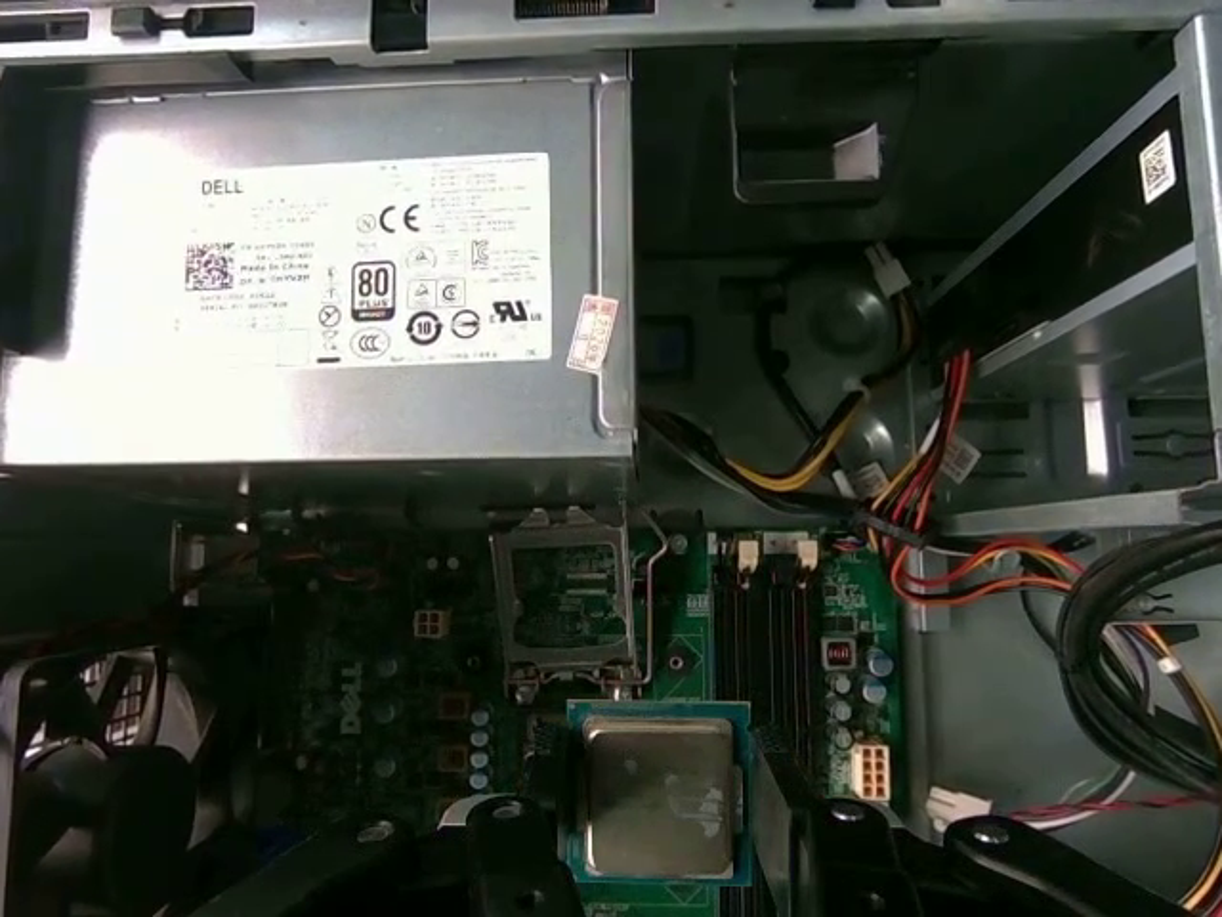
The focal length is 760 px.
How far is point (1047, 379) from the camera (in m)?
0.25
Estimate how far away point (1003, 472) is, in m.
0.28
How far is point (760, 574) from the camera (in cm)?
27.2
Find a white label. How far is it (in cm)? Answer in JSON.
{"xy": [1156, 161], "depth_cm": 15.7}
